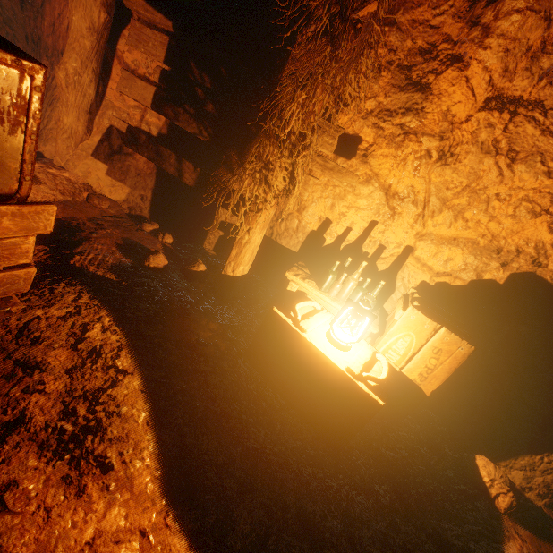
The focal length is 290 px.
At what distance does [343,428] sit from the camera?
212 cm

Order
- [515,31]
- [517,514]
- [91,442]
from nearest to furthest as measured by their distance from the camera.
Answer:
[91,442], [515,31], [517,514]

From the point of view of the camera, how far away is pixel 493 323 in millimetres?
2932

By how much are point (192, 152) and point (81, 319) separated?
2.51 m

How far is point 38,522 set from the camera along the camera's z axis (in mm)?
1209

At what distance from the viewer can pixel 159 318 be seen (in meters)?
2.37

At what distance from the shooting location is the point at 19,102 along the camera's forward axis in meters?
1.33

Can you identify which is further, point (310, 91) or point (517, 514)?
point (517, 514)

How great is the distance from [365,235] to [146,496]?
2.98 m

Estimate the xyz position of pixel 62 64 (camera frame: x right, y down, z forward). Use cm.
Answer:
(-232, -229, 309)

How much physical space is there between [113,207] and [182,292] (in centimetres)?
171

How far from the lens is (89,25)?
2986mm

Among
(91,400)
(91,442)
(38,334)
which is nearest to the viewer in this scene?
(91,442)

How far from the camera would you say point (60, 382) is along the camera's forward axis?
166 centimetres

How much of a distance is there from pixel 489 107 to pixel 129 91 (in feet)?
12.2

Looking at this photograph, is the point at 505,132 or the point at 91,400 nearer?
the point at 91,400

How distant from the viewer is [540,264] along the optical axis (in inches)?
104

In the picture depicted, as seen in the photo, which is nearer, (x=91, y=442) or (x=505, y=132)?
(x=91, y=442)

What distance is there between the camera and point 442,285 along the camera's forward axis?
3099 millimetres

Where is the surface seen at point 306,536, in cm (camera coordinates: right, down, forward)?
(18, 153, 170)

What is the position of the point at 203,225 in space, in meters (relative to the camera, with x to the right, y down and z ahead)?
(-1.01, -0.71, 3.96)

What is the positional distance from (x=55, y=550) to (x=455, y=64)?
379cm

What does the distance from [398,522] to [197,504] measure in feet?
4.77
